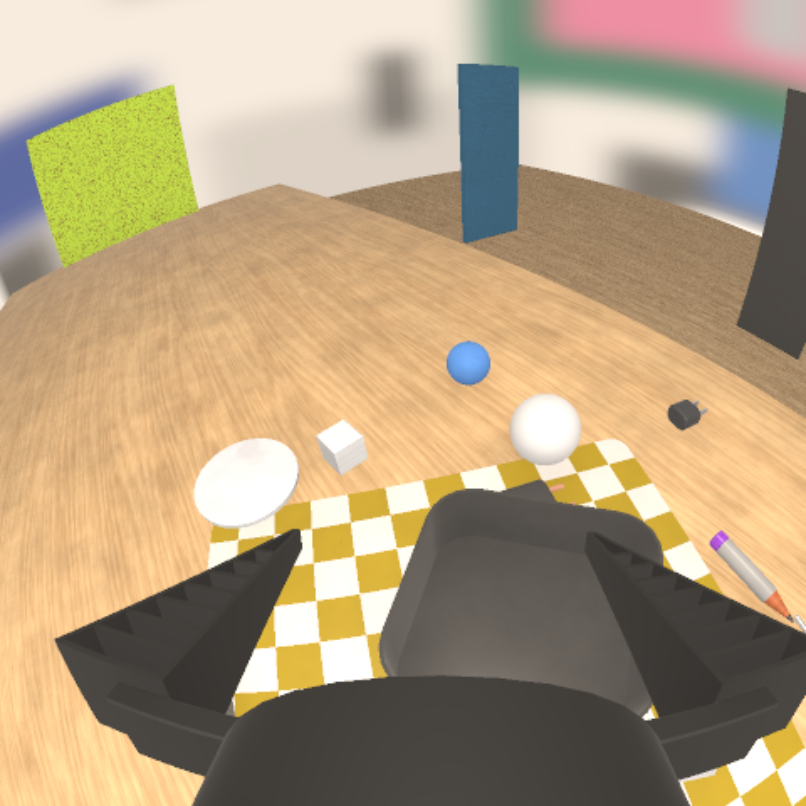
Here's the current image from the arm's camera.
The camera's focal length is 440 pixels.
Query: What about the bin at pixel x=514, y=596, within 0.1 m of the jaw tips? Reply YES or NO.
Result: NO
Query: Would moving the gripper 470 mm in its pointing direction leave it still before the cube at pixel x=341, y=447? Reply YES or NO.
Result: NO
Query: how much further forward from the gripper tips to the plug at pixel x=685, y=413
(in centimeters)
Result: 22.1 cm
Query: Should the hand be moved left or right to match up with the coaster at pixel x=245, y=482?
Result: left
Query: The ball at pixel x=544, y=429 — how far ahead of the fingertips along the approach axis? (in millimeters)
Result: 174 mm
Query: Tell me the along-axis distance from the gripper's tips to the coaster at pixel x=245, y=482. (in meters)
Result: 0.191 m
